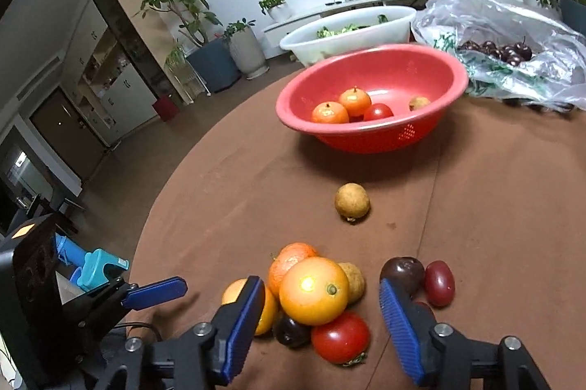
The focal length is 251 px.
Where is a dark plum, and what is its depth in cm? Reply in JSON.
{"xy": [402, 271], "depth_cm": 13.2}
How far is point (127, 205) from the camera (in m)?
1.596
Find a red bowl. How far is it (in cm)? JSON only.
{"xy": [451, 72], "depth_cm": 18.8}
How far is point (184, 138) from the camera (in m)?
1.830
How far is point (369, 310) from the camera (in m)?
0.149
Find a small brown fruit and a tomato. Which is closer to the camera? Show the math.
Small brown fruit: at (351, 199), depth ≈ 18.1 cm
Tomato: at (341, 337), depth ≈ 12.1 cm
Compare the depths: 12.1 < 18.1
Closer to the camera: tomato
